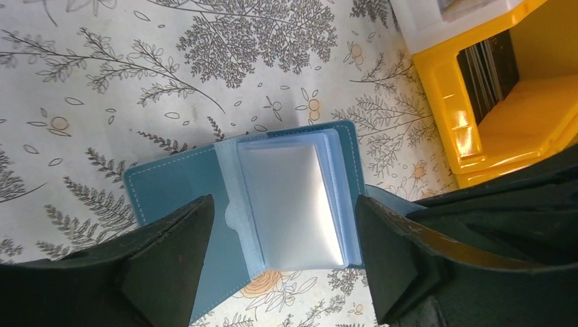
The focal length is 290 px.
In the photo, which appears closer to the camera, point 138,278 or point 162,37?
point 138,278

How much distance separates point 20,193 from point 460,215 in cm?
23.0

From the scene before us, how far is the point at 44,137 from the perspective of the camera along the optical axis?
157mm

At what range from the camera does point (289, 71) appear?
0.711ft

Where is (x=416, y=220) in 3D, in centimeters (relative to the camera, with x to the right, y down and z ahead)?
(6.9, 2.9, 15.9)

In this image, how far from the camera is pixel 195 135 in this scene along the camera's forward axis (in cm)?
19.2

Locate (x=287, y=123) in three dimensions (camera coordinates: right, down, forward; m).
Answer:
(-0.002, -0.032, 0.221)

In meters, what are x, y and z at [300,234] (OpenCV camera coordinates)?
(0.007, 0.046, 0.198)

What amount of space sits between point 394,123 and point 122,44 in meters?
0.22

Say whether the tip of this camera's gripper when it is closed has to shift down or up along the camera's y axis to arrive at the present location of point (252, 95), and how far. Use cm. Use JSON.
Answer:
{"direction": "up", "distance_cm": 6.9}

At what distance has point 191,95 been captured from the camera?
18.9cm

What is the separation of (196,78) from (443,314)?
180 mm

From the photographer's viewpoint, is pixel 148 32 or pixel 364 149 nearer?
pixel 148 32

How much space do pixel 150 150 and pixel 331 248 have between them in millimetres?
131

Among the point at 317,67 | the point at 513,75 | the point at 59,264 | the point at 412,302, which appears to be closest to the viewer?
the point at 59,264

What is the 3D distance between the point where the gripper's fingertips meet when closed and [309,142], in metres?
0.04

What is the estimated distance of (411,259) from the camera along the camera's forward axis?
3.30 inches

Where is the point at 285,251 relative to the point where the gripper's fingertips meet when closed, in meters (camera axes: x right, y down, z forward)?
(-0.001, 0.041, 0.058)

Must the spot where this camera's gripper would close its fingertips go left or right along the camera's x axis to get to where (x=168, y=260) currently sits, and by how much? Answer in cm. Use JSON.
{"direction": "left", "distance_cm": 3.7}

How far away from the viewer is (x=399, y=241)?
0.09 meters

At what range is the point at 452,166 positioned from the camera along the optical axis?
10.67 inches

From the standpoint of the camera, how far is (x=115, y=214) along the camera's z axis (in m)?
0.18

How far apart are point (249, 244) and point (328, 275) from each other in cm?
8.6

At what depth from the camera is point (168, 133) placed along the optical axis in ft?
0.61

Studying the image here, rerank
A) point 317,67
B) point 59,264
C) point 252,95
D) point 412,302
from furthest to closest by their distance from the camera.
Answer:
1. point 317,67
2. point 252,95
3. point 412,302
4. point 59,264

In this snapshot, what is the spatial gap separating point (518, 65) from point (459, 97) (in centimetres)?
16.7

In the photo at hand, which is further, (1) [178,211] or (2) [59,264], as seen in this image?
(1) [178,211]
